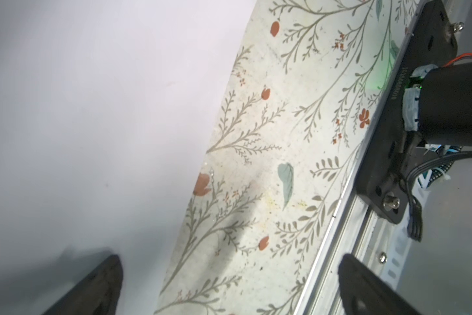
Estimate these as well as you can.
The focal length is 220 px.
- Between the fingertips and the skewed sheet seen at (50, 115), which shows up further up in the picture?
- In the picture, the skewed sheet seen at (50, 115) appears further up.
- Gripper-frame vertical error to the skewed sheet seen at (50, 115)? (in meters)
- You'd move 0.059 m up.
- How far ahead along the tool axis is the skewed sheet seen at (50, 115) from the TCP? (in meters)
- Around 0.018 m forward.
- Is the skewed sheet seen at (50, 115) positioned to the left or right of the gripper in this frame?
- Easy: left.
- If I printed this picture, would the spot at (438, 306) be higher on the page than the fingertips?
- No.
